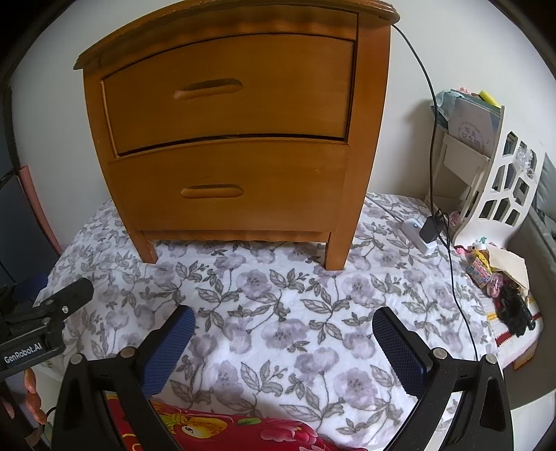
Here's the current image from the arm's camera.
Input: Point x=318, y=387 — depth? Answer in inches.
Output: 10.5in.
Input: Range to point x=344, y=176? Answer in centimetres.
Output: 29.0cm.
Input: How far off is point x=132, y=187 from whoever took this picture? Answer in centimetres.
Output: 28.9cm.
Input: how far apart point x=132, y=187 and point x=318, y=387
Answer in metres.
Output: 0.444m.
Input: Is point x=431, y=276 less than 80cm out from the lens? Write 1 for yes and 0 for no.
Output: 1
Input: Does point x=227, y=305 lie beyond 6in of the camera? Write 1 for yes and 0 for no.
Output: 1
